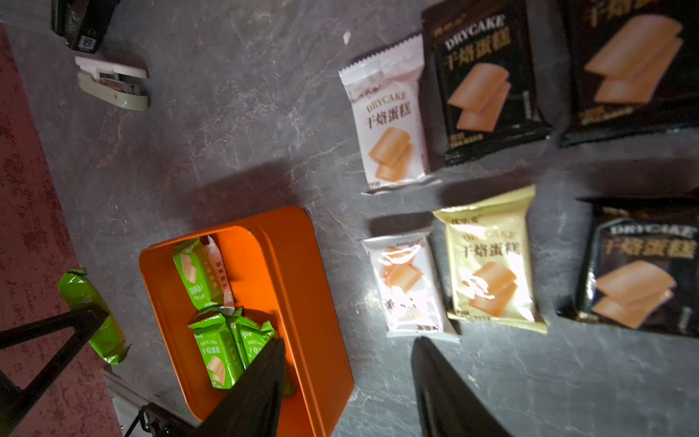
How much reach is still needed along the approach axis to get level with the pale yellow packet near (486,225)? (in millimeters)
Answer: roughly 66 millimeters
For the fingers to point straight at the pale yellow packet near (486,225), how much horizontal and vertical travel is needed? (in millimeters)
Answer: 83 millimeters right, then 17 millimeters up
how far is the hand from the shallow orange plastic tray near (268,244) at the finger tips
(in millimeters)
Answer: roughly 108 millimeters
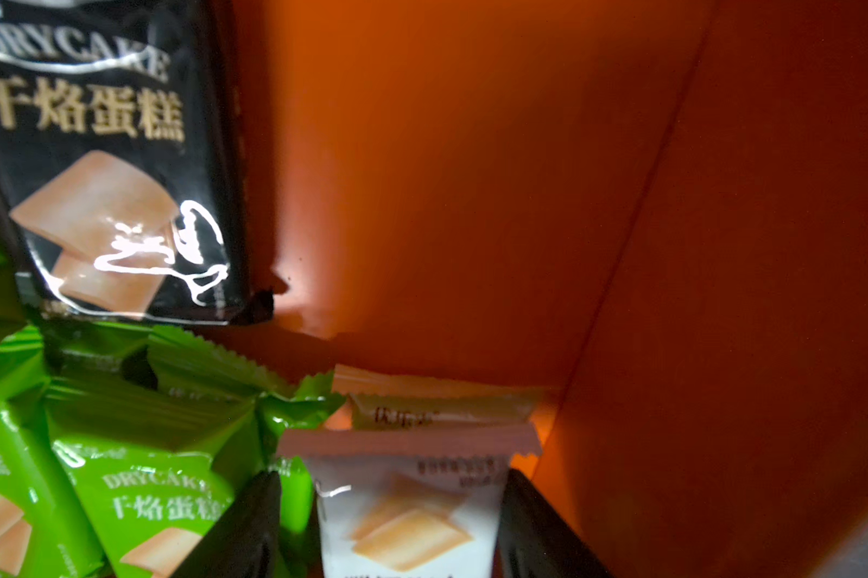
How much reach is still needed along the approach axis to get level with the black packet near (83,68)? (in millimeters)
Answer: roughly 6 millimeters
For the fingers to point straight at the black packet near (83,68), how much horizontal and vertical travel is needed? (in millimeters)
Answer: 50 millimeters left, then 91 millimeters up
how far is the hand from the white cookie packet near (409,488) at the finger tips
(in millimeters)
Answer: roughly 16 millimeters
